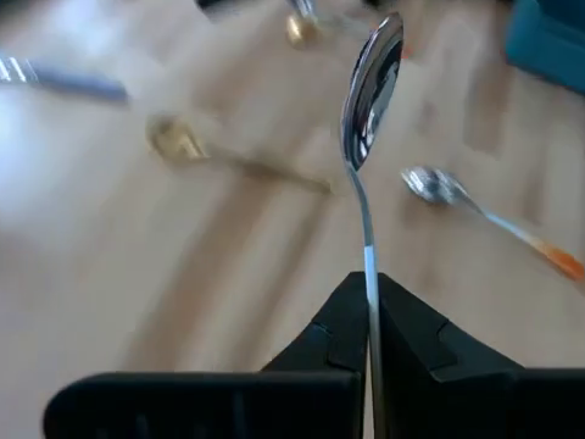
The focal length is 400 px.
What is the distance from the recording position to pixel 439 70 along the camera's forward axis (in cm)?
44.8

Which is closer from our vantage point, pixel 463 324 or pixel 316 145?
pixel 463 324

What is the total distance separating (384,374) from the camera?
0.270 feet

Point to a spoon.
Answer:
(367, 110)

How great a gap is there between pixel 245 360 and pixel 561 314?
25.1cm

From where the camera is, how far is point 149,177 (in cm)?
34.8

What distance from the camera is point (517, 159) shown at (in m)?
0.382

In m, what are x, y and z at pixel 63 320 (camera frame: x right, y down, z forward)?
(-0.154, 0.068, 0.282)

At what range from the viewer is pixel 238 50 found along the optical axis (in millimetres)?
444

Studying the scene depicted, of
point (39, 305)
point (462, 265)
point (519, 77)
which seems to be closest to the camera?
point (39, 305)

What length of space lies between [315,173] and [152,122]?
0.521 feet

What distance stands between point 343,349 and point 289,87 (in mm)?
389

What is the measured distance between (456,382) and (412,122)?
1.268ft

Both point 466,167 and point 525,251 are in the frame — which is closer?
point 525,251

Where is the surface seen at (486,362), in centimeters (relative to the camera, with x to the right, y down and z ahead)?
(2.9, 2.2, 5.6)

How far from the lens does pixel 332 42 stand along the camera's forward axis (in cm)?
46.1

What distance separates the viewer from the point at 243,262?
31.0 centimetres

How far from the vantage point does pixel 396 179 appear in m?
0.361
